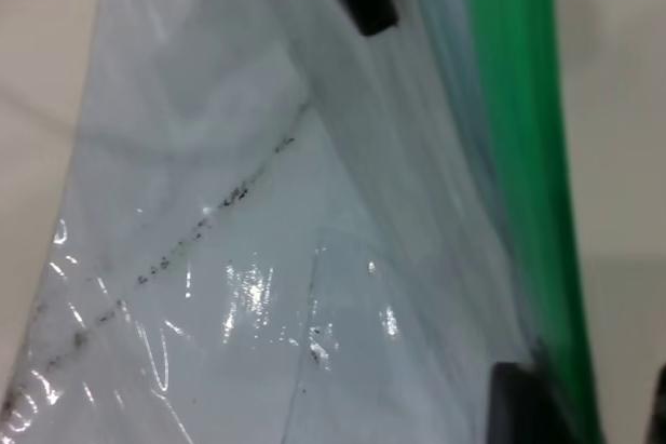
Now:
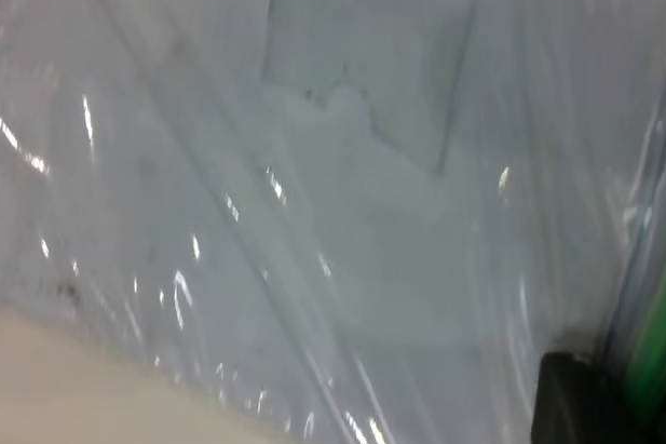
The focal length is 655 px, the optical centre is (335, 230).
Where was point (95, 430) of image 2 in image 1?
out of view
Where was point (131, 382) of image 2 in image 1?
out of view
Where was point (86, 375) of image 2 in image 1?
out of view
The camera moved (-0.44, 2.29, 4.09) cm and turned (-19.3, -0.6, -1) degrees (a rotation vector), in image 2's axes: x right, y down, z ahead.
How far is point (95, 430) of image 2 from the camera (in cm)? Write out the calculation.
Match in image 1: out of view, so can't triangulate
Estimated depth ≈ 23.7 cm
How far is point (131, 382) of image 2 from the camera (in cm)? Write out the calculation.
Match in image 1: out of view, so can't triangulate
Estimated depth ≈ 23.1 cm
